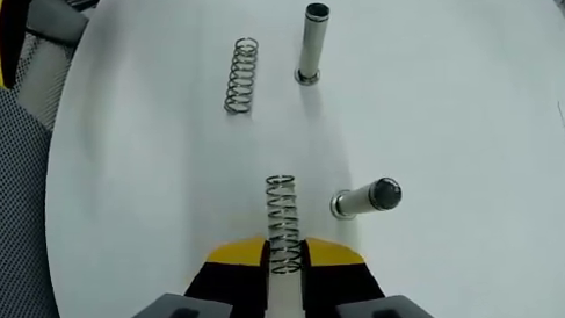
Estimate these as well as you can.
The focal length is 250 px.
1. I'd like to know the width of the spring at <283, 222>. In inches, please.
About 0.6 inches.
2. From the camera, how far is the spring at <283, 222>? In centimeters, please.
About 12.6 centimeters.
